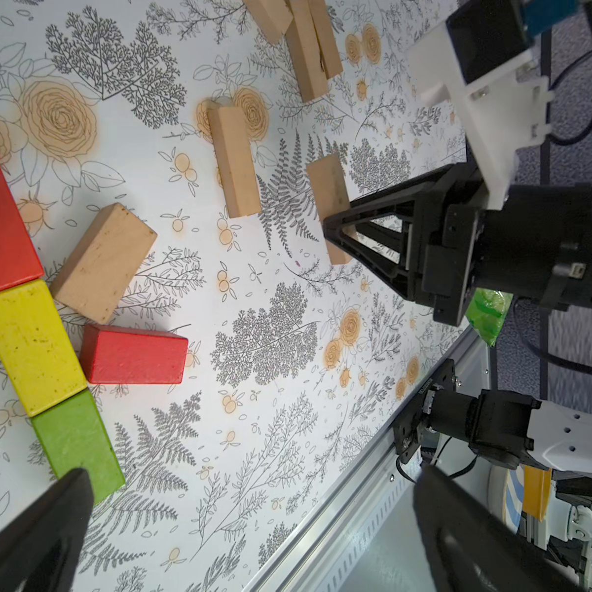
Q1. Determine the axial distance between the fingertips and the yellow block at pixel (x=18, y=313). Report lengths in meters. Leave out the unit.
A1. 0.075

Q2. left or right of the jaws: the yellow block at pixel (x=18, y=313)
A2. left

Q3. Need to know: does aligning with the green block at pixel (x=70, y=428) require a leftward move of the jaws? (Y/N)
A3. Y

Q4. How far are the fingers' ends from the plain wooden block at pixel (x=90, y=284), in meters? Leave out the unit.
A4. 0.130

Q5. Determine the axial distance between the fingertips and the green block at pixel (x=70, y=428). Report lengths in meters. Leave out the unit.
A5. 0.064

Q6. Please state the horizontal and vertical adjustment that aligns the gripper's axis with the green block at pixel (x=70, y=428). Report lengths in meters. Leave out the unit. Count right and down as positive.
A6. -0.094, 0.051

